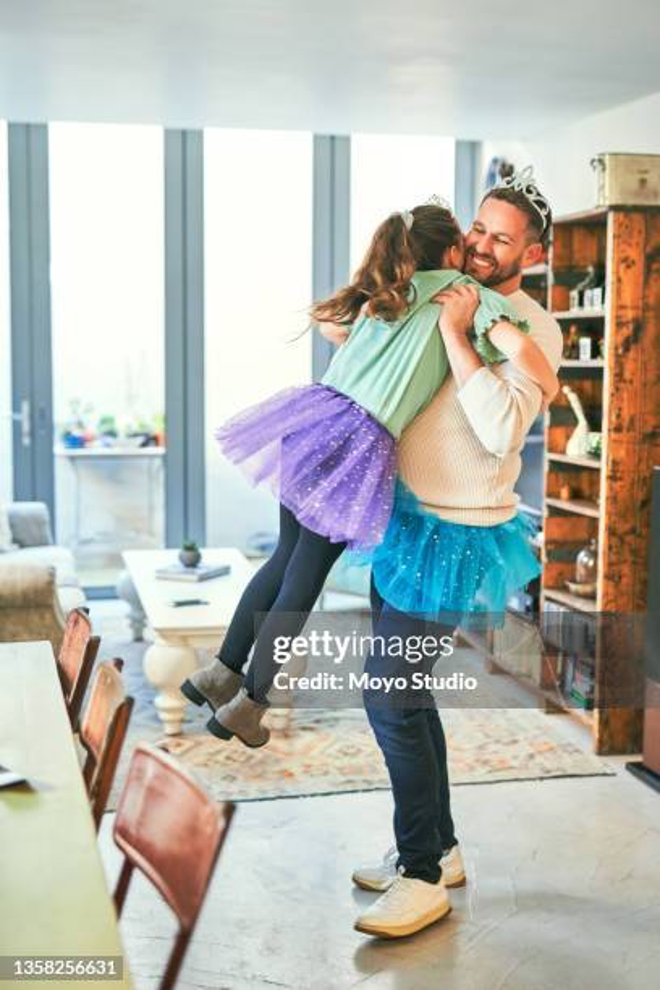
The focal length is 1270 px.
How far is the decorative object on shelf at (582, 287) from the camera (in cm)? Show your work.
Edges: (590, 265), (583, 309)
Actual span ≈ 17.6 cm
Apparent span = √((590 − 583)² + (309 − 265)²) = 45 px
Distance = focal length × actual span / apparent span = 1270 × 17.6 / 45 = 496.7 cm
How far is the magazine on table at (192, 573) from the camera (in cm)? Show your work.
Edges: (155, 572), (230, 572)
Actual span ≈ 33.3 cm
Apparent span = 230 − 155 = 75 px
Distance = focal length × actual span / apparent span = 1270 × 33.3 / 75 = 563.9 cm
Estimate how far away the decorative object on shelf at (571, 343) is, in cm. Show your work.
Edges: (571, 323), (572, 360)
Actual span ≈ 14.7 cm
Apparent span = √((572 − 571)² + (360 − 323)²) = 37 px
Distance = focal length × actual span / apparent span = 1270 × 14.7 / 37 = 504.6 cm
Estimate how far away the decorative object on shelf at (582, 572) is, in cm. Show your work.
Edges: (593, 538), (591, 598)
Actual span ≈ 23.4 cm
Apparent span = √((593 − 591)² + (598 − 538)²) = 60 px
Distance = focal length × actual span / apparent span = 1270 × 23.4 / 60 = 495.3 cm
